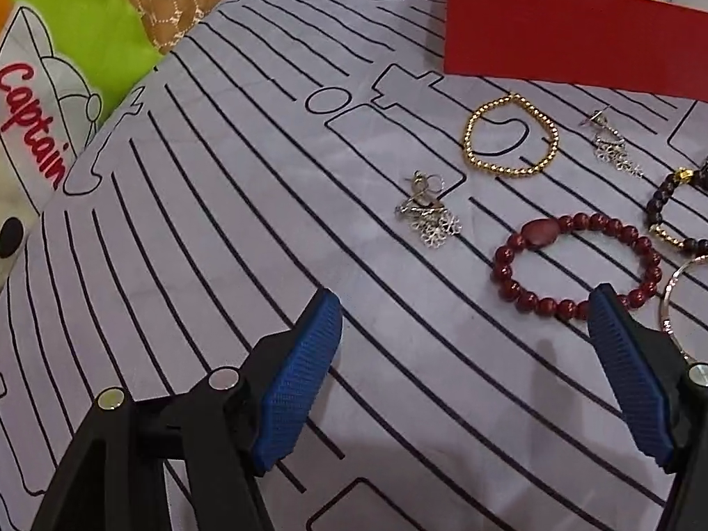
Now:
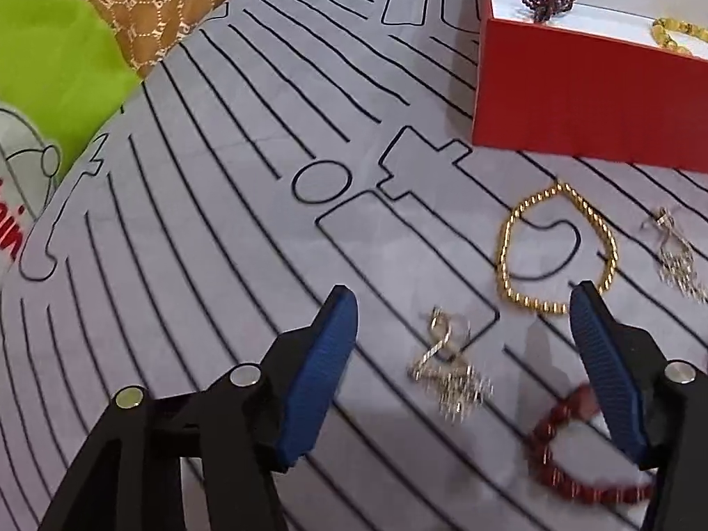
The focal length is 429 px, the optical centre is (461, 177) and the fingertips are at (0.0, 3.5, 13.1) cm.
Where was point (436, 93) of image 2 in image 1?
[415, 43]
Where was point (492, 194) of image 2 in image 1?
[459, 103]
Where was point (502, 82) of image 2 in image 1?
[464, 21]
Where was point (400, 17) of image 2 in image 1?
out of view
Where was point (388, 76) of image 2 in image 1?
[377, 33]
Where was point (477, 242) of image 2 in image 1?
[448, 131]
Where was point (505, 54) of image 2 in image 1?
out of view
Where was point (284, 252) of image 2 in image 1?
[301, 145]
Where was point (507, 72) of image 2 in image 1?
[466, 12]
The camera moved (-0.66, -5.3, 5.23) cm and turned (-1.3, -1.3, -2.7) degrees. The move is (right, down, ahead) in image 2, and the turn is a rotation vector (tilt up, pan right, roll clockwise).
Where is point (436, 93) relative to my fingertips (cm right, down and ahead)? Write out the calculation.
In image 1: (415, 43)
Lens distortion: too large to triangulate
Estimated depth ≈ 22.3 cm
Right of the camera = (x - centre x) × depth / focal length = (436 - 461) × 22.3 / 429 = -1.3 cm
Down from the camera = (y - centre y) × depth / focal length = (93 - 177) × 22.3 / 429 = -4.4 cm
Offset = (right, down, depth) - fingertips = (-1.3, -4.4, 22.3) - (0.0, 3.5, 13.1) = (-1.3, -7.9, 9.2) cm
If I closed now, would that point be between the fingertips? no
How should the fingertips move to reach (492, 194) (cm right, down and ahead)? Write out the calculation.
In image 1: (459, 103)
Lens distortion: small
Corrected for the turn = (459, 103) rotated by (1.3, 1.3, 2.7) degrees = (472, 93)
Parallax in y = 93 - 194 = -101 px
Pixels from centre = 93 - 177 = -84 px
Depth = (focal length × move down - pixels from centre × move ahead) / parallax = (429 × (-5.3) - (-84) × 5.23) / (-101) = (-2273.7 - (-439.32)) / (-101) = -1834.38 / (-101) = 18.2 cm
Right of the camera = (x - centre x) × depth / focal length = (492 - 461) × 18.2 / 429 = 1.3 cm
Down from the camera = (y - centre y) × depth / focal length = (194 - 177) × 18.2 / 429 = 0.7 cm
Offset = (right, down, depth) - fingertips = (1.3, 0.7, 18.2) - (0.0, 3.5, 13.1) = (1.3, -2.8, 5.1) cm
If I closed now, would that point be between the fingertips? no
